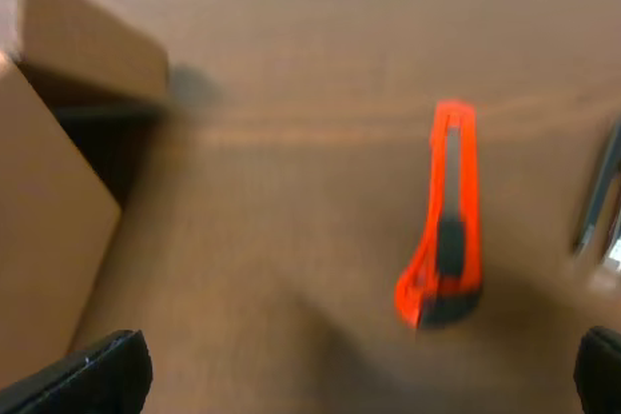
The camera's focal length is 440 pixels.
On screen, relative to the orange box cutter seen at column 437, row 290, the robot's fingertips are lower.
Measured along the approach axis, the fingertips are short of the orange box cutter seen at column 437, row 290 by 9.1 cm.
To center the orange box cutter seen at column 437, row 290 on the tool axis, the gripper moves 3.7 cm right and 4.6 cm down.
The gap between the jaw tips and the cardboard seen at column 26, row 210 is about 15.7 cm.
